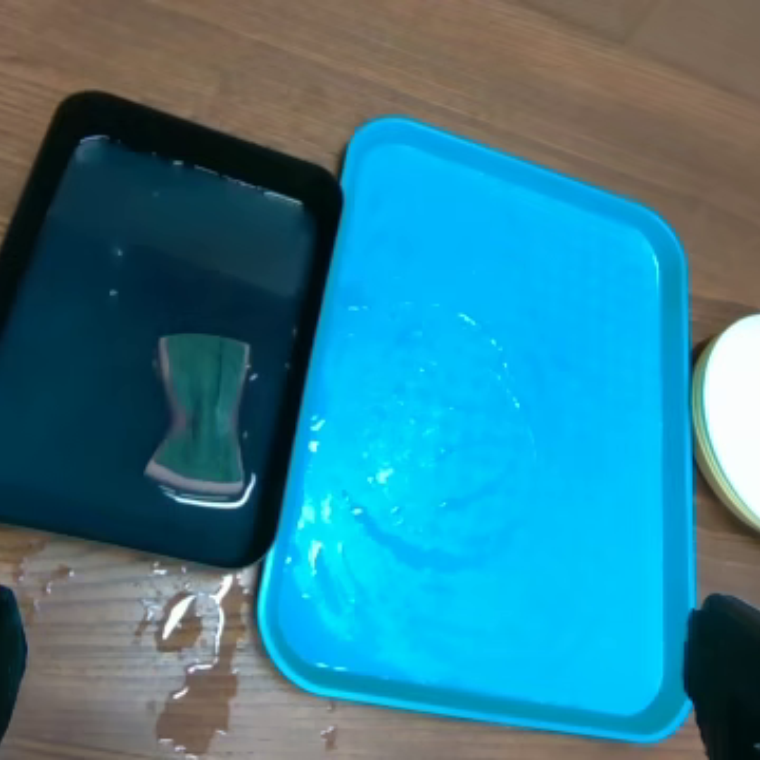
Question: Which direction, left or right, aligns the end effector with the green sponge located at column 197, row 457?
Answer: Should be left.

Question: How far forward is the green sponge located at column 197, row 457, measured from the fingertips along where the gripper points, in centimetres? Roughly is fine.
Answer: That'd be 26 centimetres.

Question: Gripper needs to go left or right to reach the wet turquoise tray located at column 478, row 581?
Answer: Right, I think.

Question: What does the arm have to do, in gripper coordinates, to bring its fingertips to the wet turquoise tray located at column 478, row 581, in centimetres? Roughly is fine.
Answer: It's 8 centimetres to the right, 24 centimetres down and 27 centimetres forward.

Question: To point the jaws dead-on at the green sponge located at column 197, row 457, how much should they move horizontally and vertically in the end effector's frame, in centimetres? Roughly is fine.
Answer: Aligning the claw with the green sponge located at column 197, row 457 in the gripper's frame takes 9 centimetres to the left and 14 centimetres down.

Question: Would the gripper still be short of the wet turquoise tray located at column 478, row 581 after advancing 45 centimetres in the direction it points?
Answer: No

